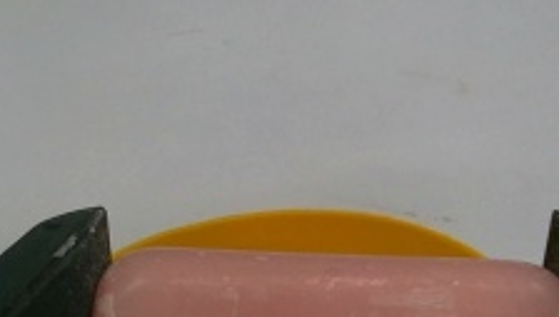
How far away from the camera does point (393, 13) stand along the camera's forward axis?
27.5cm

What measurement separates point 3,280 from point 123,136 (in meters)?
0.162

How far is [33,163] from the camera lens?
21.5 cm

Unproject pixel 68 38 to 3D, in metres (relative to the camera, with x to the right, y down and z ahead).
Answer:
(-0.099, -0.056, 0.256)

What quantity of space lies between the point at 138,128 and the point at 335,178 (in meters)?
0.084

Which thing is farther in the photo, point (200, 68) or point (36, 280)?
point (200, 68)

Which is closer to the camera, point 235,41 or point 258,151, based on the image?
point 258,151

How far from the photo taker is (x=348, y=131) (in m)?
0.231

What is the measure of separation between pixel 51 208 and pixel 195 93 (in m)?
0.078

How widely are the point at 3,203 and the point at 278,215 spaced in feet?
0.401

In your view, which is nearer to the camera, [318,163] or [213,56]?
[318,163]

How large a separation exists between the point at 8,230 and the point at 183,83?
95mm

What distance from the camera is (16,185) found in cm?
20.8

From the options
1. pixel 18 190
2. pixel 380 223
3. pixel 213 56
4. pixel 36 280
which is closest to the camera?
pixel 36 280

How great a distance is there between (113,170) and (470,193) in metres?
0.142

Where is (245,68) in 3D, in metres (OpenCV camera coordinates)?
(-0.015, -0.040, 0.249)

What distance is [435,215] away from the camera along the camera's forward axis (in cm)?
20.8

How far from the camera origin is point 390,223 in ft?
0.469

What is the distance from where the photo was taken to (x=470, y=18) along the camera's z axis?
27.5cm

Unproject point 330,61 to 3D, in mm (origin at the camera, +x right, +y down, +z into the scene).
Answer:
(23, -44, 254)

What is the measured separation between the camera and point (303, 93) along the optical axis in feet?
0.794

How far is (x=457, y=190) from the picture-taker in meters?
0.216

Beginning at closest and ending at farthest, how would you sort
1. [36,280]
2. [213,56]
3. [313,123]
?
[36,280], [313,123], [213,56]
